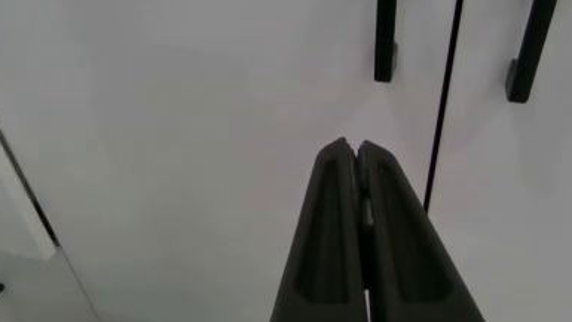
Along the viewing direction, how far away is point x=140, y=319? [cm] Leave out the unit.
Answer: 58.9
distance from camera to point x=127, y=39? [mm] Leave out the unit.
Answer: 348
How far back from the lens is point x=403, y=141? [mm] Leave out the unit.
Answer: 322
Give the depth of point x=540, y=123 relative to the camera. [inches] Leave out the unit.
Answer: 11.3
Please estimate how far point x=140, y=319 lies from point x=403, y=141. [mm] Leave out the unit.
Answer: 417
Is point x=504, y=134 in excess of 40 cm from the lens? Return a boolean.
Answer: False
